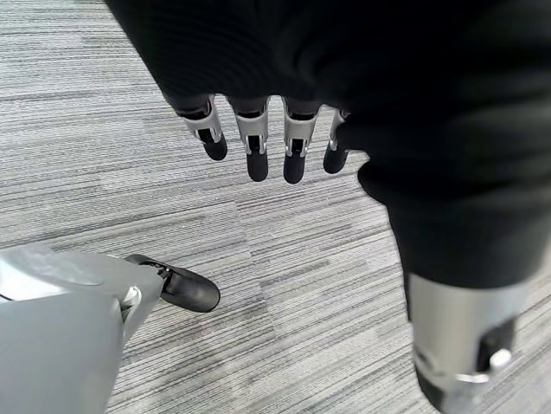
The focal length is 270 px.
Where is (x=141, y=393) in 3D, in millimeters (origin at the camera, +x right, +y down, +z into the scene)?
(-226, 313, 438)

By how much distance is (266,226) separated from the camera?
0.561 metres

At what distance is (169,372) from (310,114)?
1.671 feet

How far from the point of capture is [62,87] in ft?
1.734

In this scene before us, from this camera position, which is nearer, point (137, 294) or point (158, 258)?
point (137, 294)

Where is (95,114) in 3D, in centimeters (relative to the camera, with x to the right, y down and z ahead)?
(-34.5, -17.6, 53.2)

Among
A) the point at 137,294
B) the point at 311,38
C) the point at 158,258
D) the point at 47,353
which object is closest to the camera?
the point at 311,38

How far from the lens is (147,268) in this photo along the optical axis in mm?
376

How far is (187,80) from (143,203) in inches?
19.47

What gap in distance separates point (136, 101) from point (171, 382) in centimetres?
53.2

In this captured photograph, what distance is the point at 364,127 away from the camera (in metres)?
0.062

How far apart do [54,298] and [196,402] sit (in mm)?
400

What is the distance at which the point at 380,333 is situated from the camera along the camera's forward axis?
1.862 ft

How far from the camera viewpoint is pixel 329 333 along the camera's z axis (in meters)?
0.541

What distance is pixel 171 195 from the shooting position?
20.90 inches

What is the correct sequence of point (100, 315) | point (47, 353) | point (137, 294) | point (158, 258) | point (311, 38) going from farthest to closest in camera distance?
1. point (158, 258)
2. point (137, 294)
3. point (100, 315)
4. point (47, 353)
5. point (311, 38)

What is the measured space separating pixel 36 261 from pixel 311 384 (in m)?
0.497

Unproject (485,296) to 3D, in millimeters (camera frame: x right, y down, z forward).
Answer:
(48, 21, 60)

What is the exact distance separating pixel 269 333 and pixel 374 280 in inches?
10.28

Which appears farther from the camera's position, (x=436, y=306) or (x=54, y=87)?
(x=54, y=87)

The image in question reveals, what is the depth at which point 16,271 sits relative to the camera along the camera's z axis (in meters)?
0.194

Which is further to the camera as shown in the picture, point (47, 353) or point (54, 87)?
point (54, 87)

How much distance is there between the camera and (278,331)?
20.35 inches
